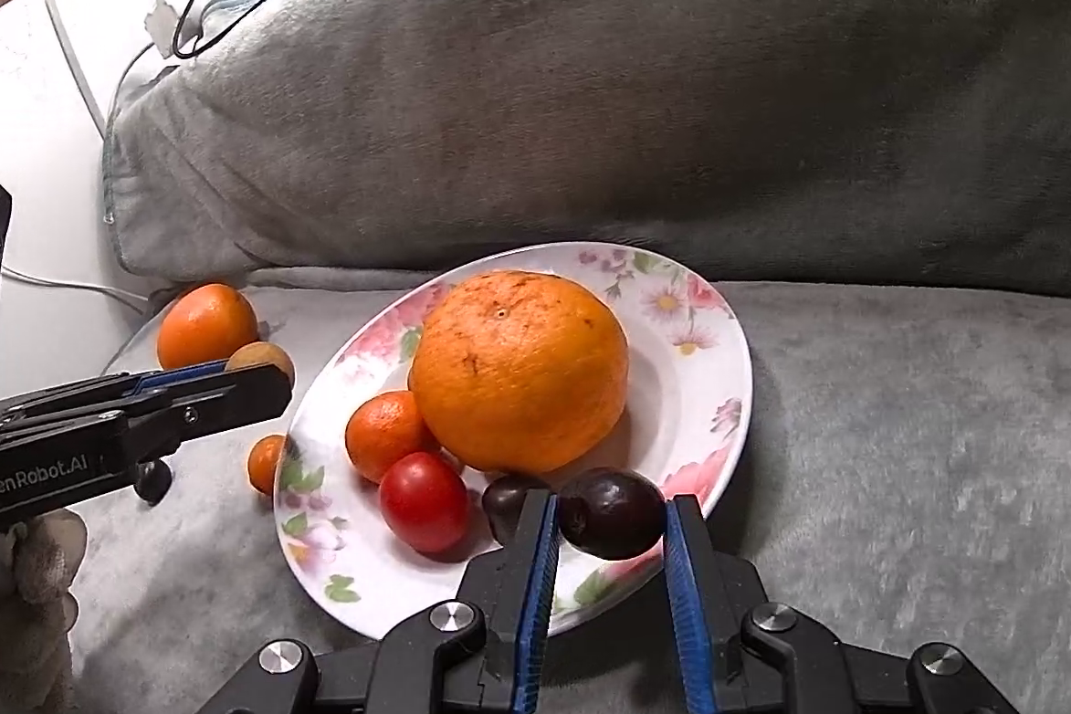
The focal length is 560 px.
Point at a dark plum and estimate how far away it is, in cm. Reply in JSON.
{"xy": [613, 514], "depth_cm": 11.3}
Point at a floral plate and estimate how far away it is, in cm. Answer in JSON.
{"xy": [679, 431], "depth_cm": 17.6}
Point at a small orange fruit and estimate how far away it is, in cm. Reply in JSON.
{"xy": [213, 320], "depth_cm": 28.3}
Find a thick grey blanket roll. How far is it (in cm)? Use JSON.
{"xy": [785, 52], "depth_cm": 17.2}
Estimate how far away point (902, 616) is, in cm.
12.9
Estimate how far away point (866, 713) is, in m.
0.06
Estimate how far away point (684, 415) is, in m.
0.18
